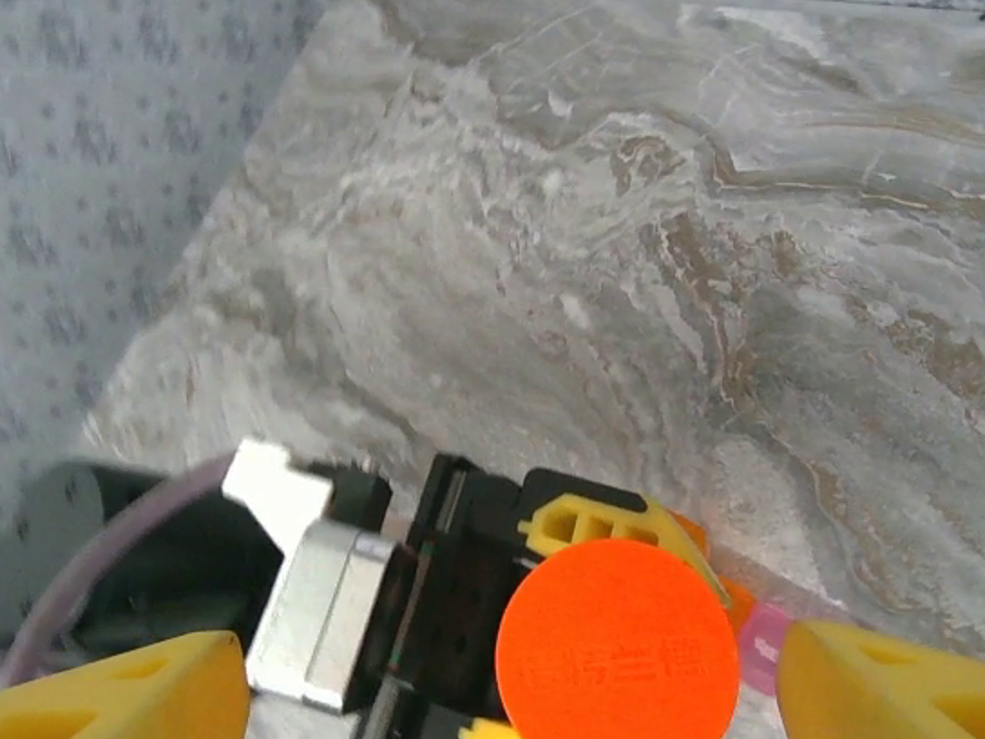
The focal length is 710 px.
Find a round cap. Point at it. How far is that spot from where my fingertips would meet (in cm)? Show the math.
Where the fingertips would meet: pixel (512, 659), depth ≈ 9.3 cm
Round cap: pixel (616, 654), depth ≈ 14.3 cm
Forward = object depth − fingertip depth = 14.3 − 9.3 = 5.0 cm
Right of the fingertips ≈ 2.2 cm
Down from the fingertips ≈ 1.8 cm
Total distance = √(forward² + right² + down²) = √(5.0² + 2.2² + 1.8²) = 5.8 cm
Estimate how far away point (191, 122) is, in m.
0.734
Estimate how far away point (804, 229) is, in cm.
43.3
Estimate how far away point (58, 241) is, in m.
0.678
